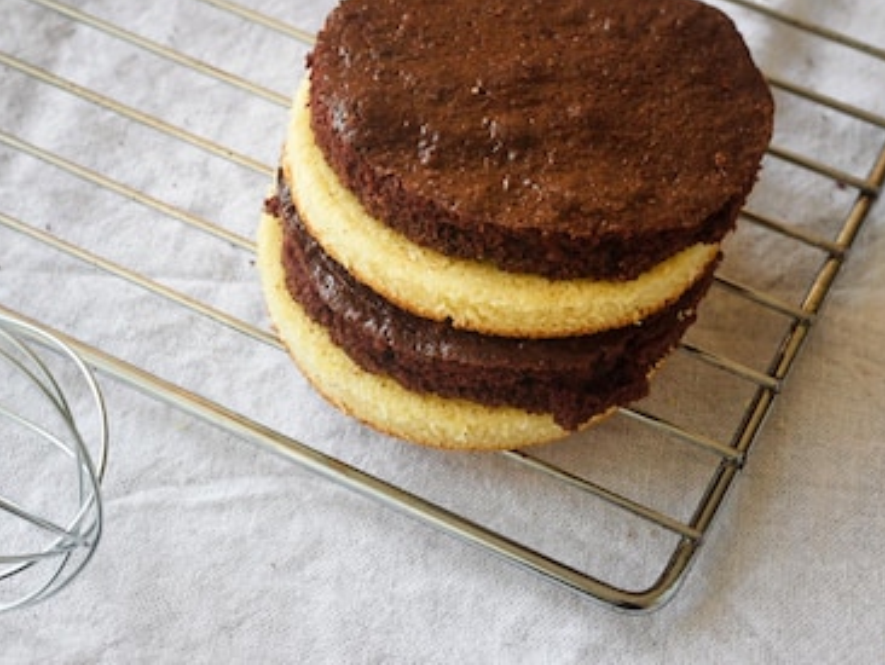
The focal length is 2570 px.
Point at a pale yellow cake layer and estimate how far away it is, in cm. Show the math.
Location: (467, 279)
Edges: (298, 206), (661, 308)
Apparent span = sqrt((661 - 298)**2 + (308 - 206)**2) = 377 px
Actual span ~ 8.1 cm
Distance = focal length * actual span / apparent span = 2570 * 8.1 / 377 = 55.2 cm
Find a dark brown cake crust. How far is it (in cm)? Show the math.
Location: (538, 112)
Edges: (310, 73), (760, 151)
Apparent span = sqrt((760 - 310)**2 + (151 - 73)**2) = 457 px
Actual span ~ 9.9 cm
Distance = focal length * actual span / apparent span = 2570 * 9.9 / 457 = 55.7 cm
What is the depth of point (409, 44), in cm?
56.7
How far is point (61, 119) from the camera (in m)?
0.660
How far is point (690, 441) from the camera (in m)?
0.590
